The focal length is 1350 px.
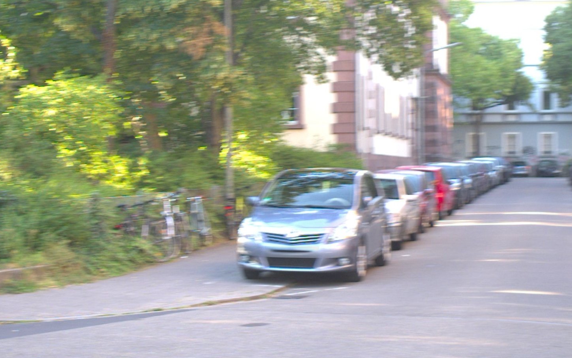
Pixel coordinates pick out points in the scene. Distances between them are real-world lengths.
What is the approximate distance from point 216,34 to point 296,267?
10.0 meters

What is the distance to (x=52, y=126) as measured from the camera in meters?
23.7

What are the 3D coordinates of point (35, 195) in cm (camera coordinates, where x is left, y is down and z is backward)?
(384, 25, -2061)

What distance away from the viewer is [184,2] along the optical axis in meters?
23.5

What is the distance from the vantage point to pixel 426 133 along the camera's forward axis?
76.0m

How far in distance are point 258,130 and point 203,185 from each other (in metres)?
8.46

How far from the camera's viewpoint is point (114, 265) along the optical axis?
20.0m

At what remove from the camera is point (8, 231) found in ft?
61.4

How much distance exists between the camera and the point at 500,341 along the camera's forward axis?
12.9m

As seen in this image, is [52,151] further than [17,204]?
Yes

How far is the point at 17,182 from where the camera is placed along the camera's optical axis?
20.7 m

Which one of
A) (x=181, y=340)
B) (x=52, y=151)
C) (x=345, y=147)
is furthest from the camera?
(x=345, y=147)

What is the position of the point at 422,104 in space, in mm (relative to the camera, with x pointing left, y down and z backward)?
(-7339, -3992, -72729)

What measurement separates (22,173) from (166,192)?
13.2 feet

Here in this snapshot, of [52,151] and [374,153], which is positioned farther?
[374,153]

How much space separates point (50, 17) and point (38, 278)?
10.1m

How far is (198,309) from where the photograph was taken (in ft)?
53.7

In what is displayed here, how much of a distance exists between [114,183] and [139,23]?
15.7ft

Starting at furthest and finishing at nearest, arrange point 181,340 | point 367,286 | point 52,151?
point 52,151 → point 367,286 → point 181,340

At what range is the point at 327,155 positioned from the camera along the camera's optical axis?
45.9 meters

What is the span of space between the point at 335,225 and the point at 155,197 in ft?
15.4

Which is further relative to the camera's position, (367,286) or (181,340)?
(367,286)

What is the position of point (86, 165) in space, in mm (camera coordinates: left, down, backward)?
(3414, -228, -23084)
